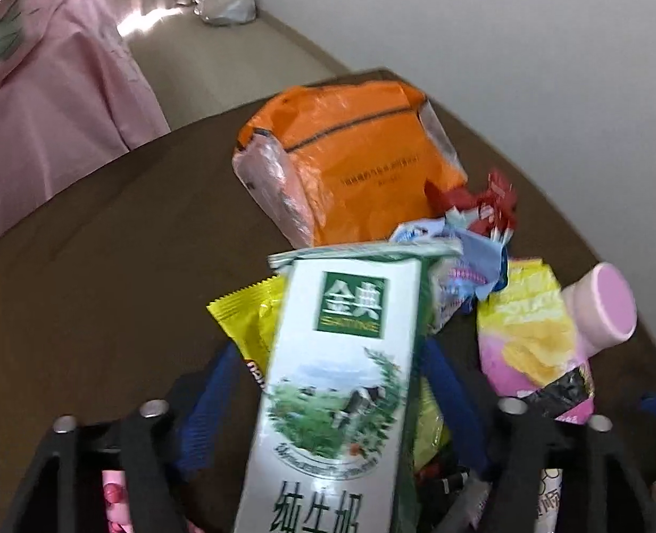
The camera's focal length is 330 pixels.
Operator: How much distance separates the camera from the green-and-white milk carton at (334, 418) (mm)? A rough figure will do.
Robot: 87
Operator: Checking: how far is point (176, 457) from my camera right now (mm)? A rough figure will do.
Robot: 58
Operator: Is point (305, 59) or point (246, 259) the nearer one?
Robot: point (246, 259)
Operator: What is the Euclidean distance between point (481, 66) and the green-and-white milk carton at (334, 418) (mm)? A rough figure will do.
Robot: 807
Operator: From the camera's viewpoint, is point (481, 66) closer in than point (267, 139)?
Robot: No.
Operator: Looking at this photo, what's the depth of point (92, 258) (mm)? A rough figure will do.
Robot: 157
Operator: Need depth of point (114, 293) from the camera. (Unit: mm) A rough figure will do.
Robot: 150
